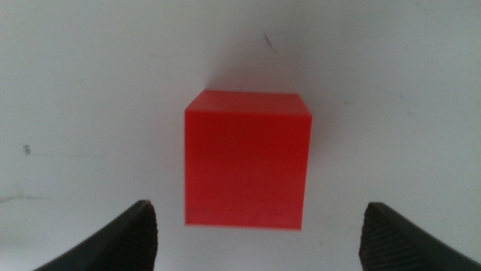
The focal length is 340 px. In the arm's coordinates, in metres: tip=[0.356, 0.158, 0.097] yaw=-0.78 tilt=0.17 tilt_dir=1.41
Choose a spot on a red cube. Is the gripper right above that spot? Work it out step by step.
Red cube: at (248, 127)
Going straight down, the gripper lands at: (262, 196)
Error right in the picture: about -0.006 m
Error up in the picture: about 0.029 m
Picture right, in the arm's axes = (cos(yaw), sin(yaw)) = (cos(-0.78), sin(-0.78)) = (0.711, -0.703)
Picture up, in the arm's axes = (-sin(yaw), cos(yaw)) = (0.703, 0.711)
Move = error right * picture right + error up * picture up = -0.006 * (0.711, -0.703) + 0.029 * (0.703, 0.711) = (0.016, 0.025) m
Goal = tip + move = (0.356, 0.158) + (0.016, 0.025) = (0.372, 0.183) m
Length of the move = sqrt(0.016^2 + 0.025^2) = 0.030 m
Lined up (within 0.02 m)? 0.030 >= 0.02, so no
